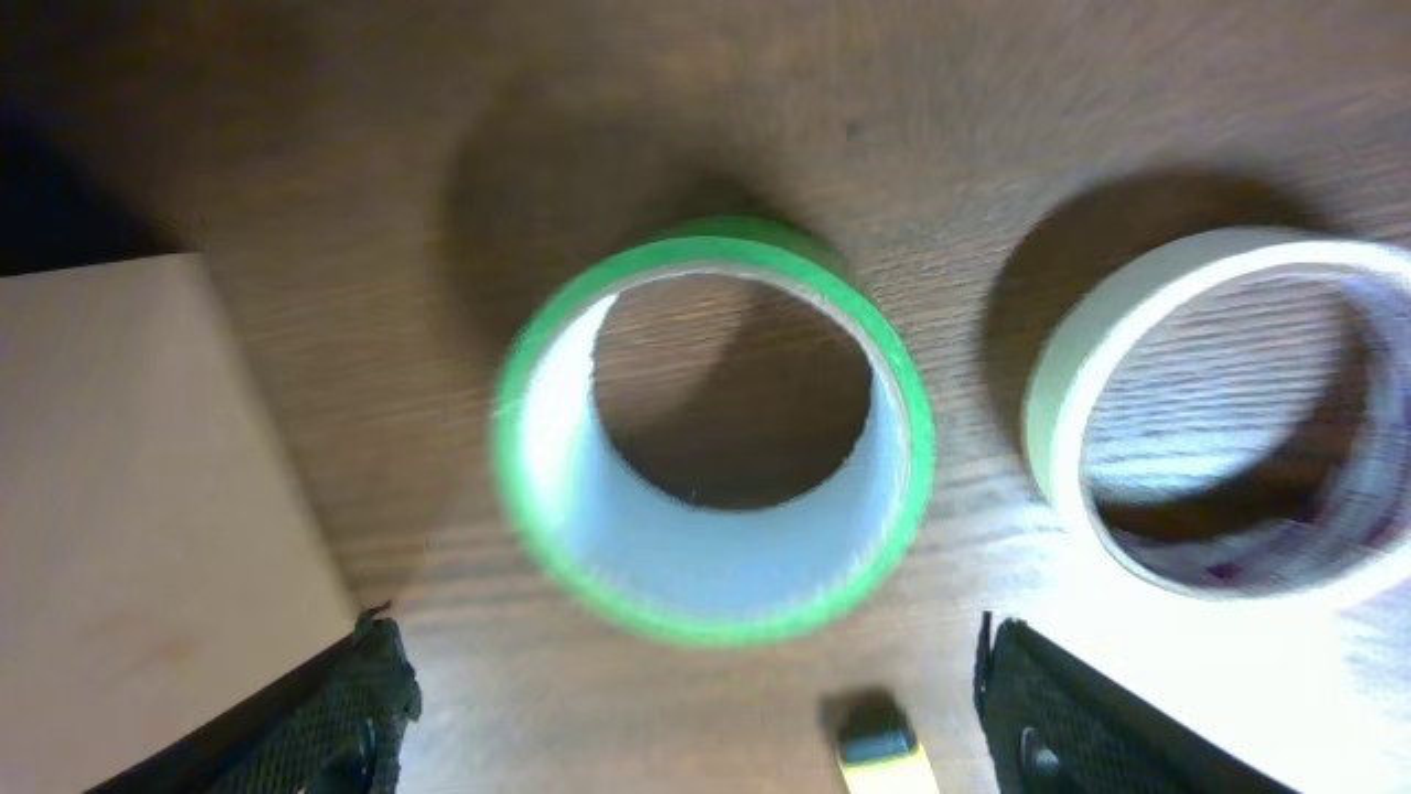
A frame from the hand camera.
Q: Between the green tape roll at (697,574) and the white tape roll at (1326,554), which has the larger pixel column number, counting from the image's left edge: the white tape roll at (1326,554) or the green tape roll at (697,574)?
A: the white tape roll
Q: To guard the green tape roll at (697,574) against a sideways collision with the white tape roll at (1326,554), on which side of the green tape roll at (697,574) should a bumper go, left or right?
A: right
